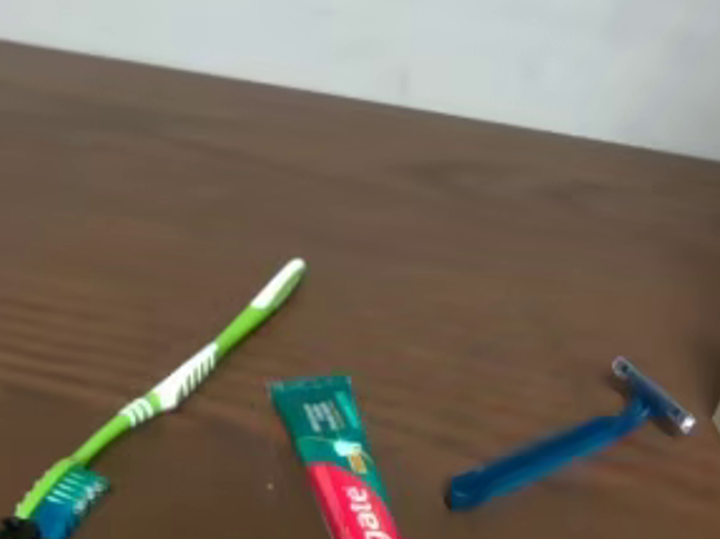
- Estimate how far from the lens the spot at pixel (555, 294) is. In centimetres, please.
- approximately 42.5 centimeters
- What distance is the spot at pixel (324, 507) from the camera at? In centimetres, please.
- approximately 28.2 centimeters
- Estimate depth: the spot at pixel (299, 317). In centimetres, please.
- approximately 39.1 centimeters
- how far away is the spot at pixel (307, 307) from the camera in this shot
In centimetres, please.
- approximately 39.7 centimeters
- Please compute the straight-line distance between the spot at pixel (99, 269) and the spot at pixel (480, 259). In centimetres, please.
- approximately 19.7 centimeters
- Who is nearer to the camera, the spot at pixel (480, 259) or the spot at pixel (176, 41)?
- the spot at pixel (480, 259)
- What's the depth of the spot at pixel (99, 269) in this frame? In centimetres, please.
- approximately 40.6 centimeters
